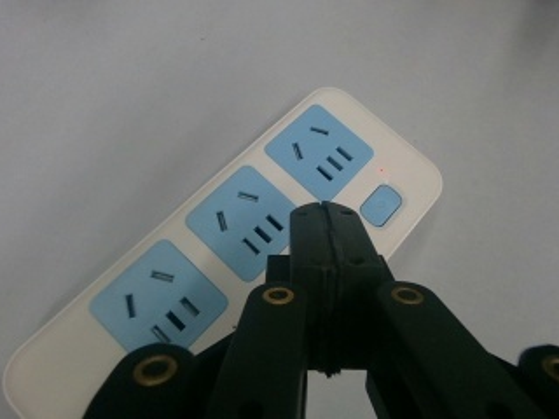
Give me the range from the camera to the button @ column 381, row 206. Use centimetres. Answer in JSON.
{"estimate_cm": 15.0}
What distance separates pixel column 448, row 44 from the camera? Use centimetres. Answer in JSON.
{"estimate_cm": 22.2}
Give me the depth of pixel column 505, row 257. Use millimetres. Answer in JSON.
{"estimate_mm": 180}
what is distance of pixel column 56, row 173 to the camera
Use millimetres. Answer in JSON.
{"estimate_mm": 173}
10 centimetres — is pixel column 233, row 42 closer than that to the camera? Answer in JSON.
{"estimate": false}
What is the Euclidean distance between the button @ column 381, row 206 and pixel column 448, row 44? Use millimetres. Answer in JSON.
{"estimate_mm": 134}
